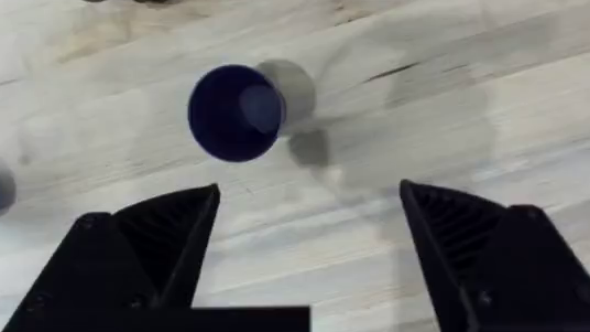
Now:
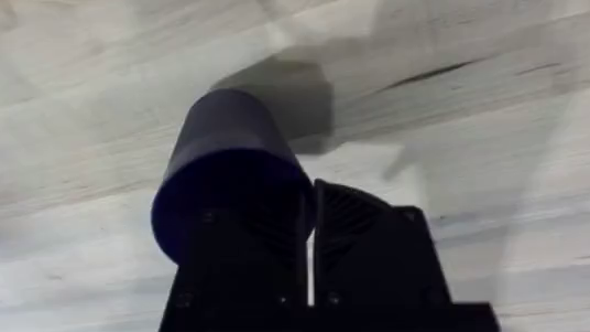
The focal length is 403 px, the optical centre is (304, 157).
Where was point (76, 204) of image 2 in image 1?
[130, 180]
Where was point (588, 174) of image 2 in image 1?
[501, 142]
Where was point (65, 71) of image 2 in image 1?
[153, 71]
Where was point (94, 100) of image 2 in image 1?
[167, 92]
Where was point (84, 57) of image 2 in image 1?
[168, 61]
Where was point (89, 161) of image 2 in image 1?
[151, 141]
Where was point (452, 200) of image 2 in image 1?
[415, 166]
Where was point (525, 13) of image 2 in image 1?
[442, 35]
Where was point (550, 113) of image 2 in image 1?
[468, 97]
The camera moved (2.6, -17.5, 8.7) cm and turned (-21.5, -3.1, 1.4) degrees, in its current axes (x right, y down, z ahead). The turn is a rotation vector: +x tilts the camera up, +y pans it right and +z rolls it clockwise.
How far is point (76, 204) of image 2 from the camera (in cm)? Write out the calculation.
In image 1: (130, 180)
Lens distortion: small
With the camera's turn undone = (130, 180) rotated by (21.5, 3.1, -1.4) degrees = (147, 30)
Disparity in y = 30 − 204 = -174 px
Pixels from centre = 30 − 157 = -127 px
Depth = (focal length × move down − pixels from centre × move ahead) / disparity = (403 × (-17.5) − (-127) × 8.7) / (-174) = (-7052.5 − (-1104.9)) / (-174) = -5947.6 / (-174) = 34.2 cm
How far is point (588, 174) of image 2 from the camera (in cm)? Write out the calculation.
In image 1: (501, 142)
Lens distortion: small
With the camera's turn undone = (501, 142) rotated by (21.5, 3.1, -1.4) degrees = (547, -28)
Disparity in y = -28 − 174 = -202 px
Pixels from centre = -28 − 157 = -185 px
Depth = (focal length × move down − pixels from centre × move ahead) / disparity = (403 × (-17.5) − (-185) × 8.7) / (-202) = (-7052.5 − (-1609.5)) / (-202) = -5443 / (-202) = 26.9 cm
